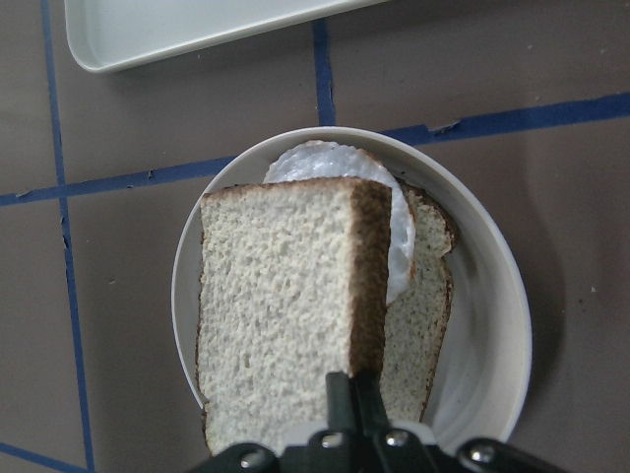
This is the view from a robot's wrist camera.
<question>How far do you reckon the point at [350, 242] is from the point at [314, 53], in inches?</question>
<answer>Roughly 5.5 inches in a straight line.</answer>
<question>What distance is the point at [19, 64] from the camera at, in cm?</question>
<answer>Roughly 37.8 centimetres from the viewpoint.</answer>
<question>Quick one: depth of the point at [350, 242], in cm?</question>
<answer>That's 15.6 centimetres.</answer>
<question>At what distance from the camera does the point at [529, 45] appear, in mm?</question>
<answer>It's about 201 millimetres away.</answer>
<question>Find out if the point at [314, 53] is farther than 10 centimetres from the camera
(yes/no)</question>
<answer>Yes.</answer>
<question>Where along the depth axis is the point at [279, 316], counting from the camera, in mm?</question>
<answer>About 171 millimetres from the camera.</answer>
